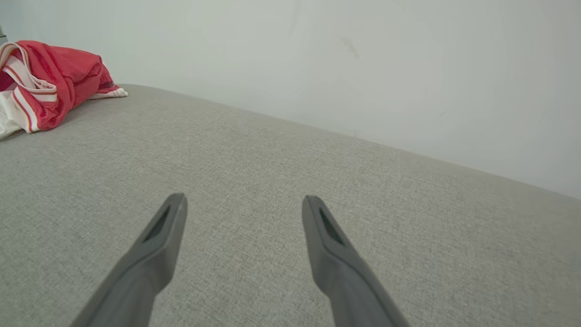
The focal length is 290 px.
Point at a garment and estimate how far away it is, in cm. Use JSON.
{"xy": [33, 79], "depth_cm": 34.8}
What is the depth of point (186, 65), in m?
0.701
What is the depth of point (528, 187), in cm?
28.5
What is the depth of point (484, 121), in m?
0.431
